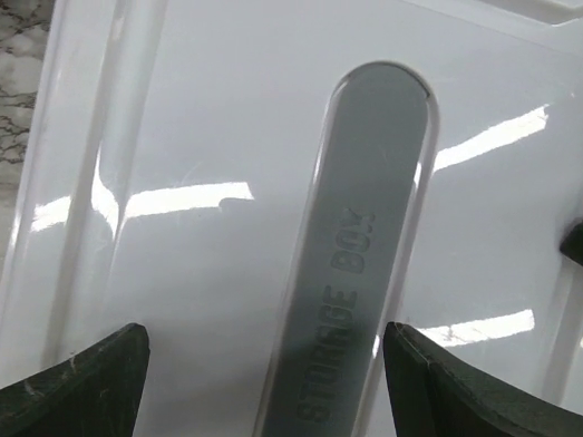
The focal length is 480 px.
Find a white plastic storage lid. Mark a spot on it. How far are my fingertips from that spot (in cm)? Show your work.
Where the fingertips would meet: at (268, 334), depth ≈ 14.9 cm
White plastic storage lid: at (318, 166), depth ≈ 15.7 cm
Ahead = object depth − fingertip depth = 15.7 − 14.9 = 0.8 cm
Right of the fingertips ≈ 1.6 cm
Down from the fingertips ≈ -5.3 cm
Straight-line distance = √(ahead² + right² + down²) = √(0.8² + 1.6² + (-5.3)²) = 5.6 cm
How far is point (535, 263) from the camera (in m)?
0.173
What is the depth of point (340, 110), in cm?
15.7
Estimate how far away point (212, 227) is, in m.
0.153
